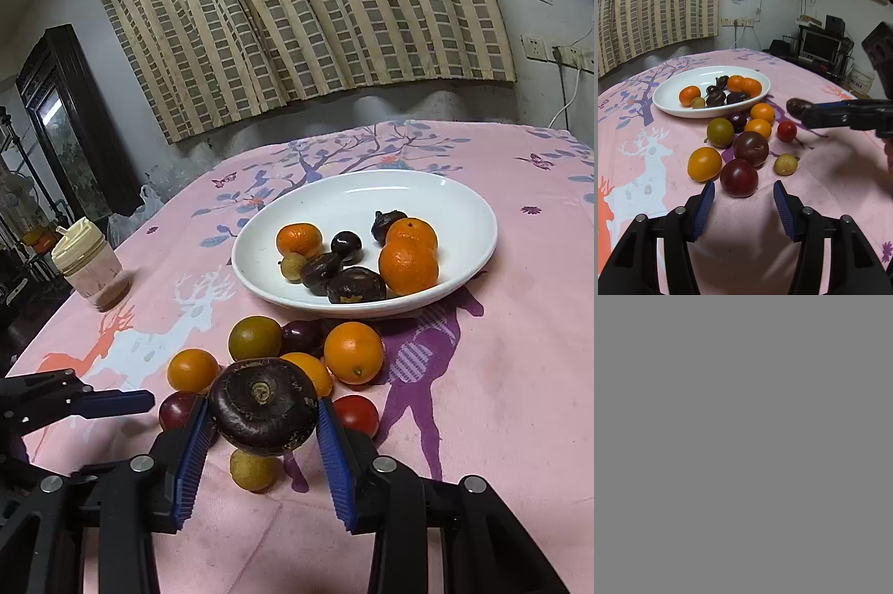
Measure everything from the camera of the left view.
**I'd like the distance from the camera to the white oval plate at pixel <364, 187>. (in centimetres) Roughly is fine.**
The range from the camera to the white oval plate at pixel <364, 187> is 35 cm.

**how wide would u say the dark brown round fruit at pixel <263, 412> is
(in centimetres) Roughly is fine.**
Side to side, the width of the dark brown round fruit at pixel <263, 412> is about 4 cm.

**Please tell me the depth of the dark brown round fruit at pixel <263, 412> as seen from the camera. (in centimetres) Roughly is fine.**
From the viewpoint of this photo, the dark brown round fruit at pixel <263, 412> is 11 cm away.

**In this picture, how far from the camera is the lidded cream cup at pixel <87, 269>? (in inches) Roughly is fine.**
The lidded cream cup at pixel <87, 269> lies at roughly 14 in from the camera.

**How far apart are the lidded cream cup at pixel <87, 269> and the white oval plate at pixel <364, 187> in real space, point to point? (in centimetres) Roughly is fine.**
As the crow flies, the lidded cream cup at pixel <87, 269> to the white oval plate at pixel <364, 187> is 37 cm.

